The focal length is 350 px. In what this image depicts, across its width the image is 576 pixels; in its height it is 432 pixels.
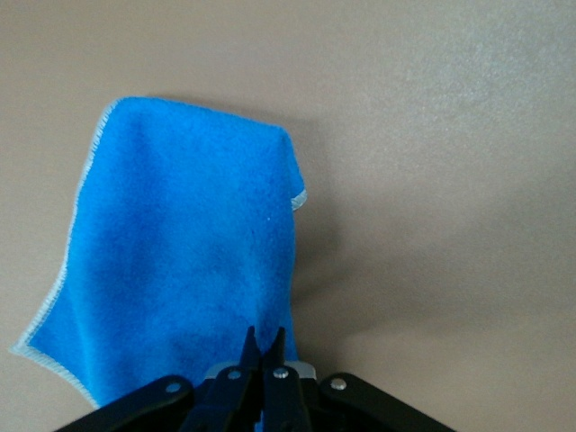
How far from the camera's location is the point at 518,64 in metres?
0.15

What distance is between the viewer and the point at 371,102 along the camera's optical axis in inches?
6.27

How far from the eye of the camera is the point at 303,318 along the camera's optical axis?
17.9cm

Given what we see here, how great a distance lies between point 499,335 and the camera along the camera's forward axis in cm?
16.3

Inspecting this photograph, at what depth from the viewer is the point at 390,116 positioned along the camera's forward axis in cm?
15.9

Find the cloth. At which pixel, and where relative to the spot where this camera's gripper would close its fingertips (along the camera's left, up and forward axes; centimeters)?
(180, 261), offset (4.5, 3.7, 1.2)

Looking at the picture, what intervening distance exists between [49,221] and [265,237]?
13.8 centimetres

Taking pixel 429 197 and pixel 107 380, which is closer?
pixel 429 197

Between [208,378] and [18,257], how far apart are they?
0.15 meters

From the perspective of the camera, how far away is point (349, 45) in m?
0.16

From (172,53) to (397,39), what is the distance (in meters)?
0.11

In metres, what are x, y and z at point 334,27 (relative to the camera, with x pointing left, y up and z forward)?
(-0.020, 0.087, 0.158)

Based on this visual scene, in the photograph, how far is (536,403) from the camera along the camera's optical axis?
0.16 meters

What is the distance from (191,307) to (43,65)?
153 mm

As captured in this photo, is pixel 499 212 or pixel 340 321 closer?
pixel 499 212

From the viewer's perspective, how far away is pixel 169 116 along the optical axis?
0.16 metres

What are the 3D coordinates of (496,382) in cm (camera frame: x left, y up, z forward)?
(-10.0, -8.0, 16.7)
